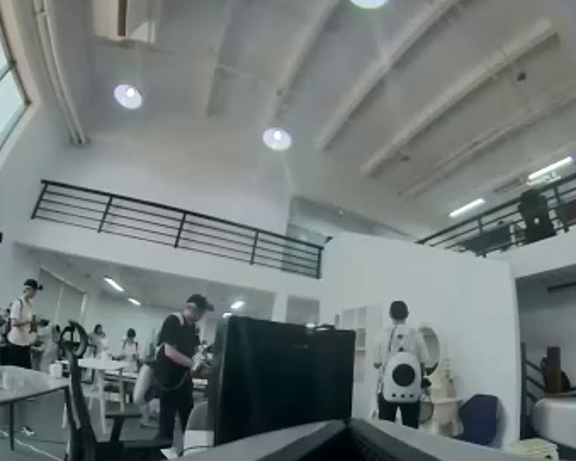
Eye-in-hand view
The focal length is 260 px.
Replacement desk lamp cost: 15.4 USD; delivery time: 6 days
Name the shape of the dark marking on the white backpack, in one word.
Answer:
Circle
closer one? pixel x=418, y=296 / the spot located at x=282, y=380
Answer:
The spot located at x=282, y=380, I think.
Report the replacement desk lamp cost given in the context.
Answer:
15.4 USD
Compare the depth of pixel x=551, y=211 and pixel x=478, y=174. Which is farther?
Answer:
Pixel x=478, y=174 is the farther one.
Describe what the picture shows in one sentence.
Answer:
A high-ceilinged white indoor space with black-railed upper levels, where several people stand among tables and chairs, one of them wearing a white backpack, behind a large black screen-like panel.
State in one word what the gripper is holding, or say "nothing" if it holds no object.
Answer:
Nothing
